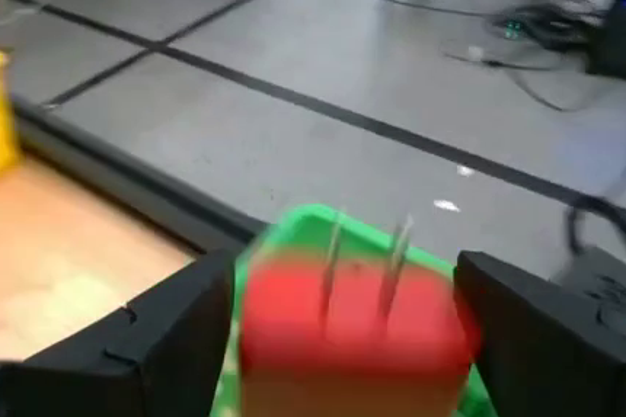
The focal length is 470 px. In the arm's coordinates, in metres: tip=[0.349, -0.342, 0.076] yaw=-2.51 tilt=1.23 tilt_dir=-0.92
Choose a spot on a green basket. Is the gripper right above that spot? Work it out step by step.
Green basket: at (309, 236)
Going straight down, the gripper lands at: (338, 399)
Error right in the picture ≈ -0.007 m
Error up in the picture ≈ 0.021 m
Picture right, in the arm's axes = (cos(yaw), sin(yaw)) = (cos(-2.51), sin(-2.51)) = (-0.807, -0.590)
Picture up, in the arm's axes = (-sin(yaw), cos(yaw)) = (0.590, -0.807)
Move = error right × picture right + error up × picture up = -0.007 × (-0.807, -0.590) + 0.021 × (0.590, -0.807) = (0.018, -0.013) m
New position = tip + move = (0.349, -0.342) + (0.018, -0.013) = (0.367, -0.355) m
Length of the move = √(0.018² + (-0.013)²) = 0.022 m
Lined up (within 0.02 m)? 0.022 ≥ 0.02, so no
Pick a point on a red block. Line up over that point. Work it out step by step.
Red block: at (351, 321)
Going straight down, the gripper lands at: (338, 399)
Error right in the picture ≈ 0.000 m
Error up in the picture ≈ -0.021 m (as if seen from straight overhead; perspective puts the point's pixel above the landing spot)
Picture right, in the arm's axes = (cos(yaw), sin(yaw)) = (cos(-2.51), sin(-2.51)) = (-0.807, -0.590)
Picture up, in the arm's axes = (-sin(yaw), cos(yaw)) = (0.590, -0.807)
Move = error right × picture right + error up × picture up = 0.000 × (-0.807, -0.590) + (-0.021) × (0.590, -0.807) = (-0.012, 0.017) m
New position = tip + move = (0.349, -0.342) + (-0.012, 0.017) = (0.337, -0.325) m
Length of the move = √((-0.012)² + 0.017²) = 0.021 m
Already lined up (within 0.02 m)? 0.021 ≥ 0.02, so no
